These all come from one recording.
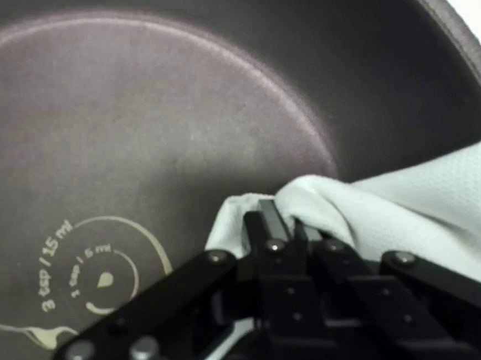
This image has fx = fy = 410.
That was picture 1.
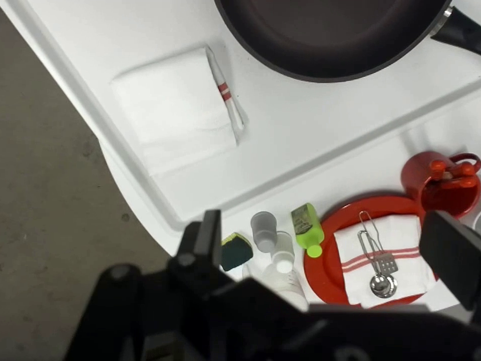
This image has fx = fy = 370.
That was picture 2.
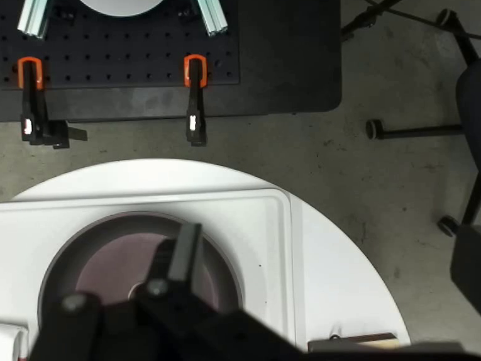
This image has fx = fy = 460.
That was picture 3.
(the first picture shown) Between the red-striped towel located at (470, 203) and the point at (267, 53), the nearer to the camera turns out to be the red-striped towel located at (470, 203).
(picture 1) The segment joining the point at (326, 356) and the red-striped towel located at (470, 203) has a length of 0.09 metres.
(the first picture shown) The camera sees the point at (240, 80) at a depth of 0.20 metres.
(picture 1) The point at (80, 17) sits 0.19 metres from the camera.
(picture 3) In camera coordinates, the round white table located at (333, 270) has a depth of 0.76 metres.
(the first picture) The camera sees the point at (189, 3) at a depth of 0.19 metres.
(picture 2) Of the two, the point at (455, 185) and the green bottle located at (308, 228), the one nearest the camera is the point at (455, 185).
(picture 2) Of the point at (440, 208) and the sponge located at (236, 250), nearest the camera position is the point at (440, 208).
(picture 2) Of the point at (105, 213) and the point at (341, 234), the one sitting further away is the point at (105, 213).
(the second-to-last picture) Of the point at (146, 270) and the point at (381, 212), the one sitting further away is the point at (146, 270).
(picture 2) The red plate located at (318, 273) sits 0.67 metres from the camera.
